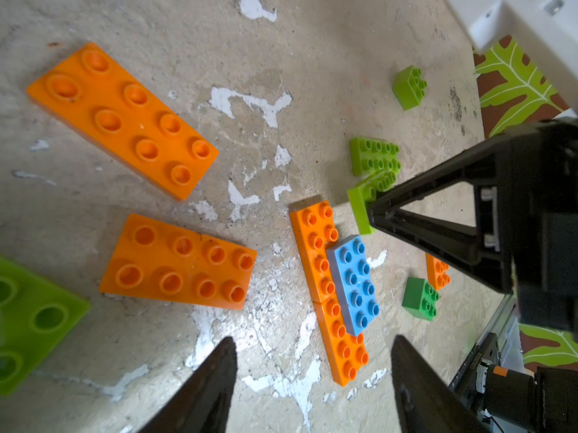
Q: Is the orange brick seen at x=89, y=92 found to the left or right of the lime green brick seen at x=410, y=87 in this wrist-cam image?
A: Left.
Q: From the blue brick seen at x=349, y=266, is the gripper toward the right or left edge of the image?
A: Left.
Q: Starting from the lime green brick seen at x=410, y=87, which way in the image do you go to reach the blue brick seen at x=349, y=266: up or down?
A: Down.
Q: If the robot picked up the orange brick seen at x=89, y=92, which way would it have to carry it in the image to reach the blue brick seen at x=349, y=266, down or up?
A: Down.
Q: Does the blue brick seen at x=349, y=266 have to move farther from or closer to the camera to get to the lime green brick seen at x=410, y=87?
A: Farther.
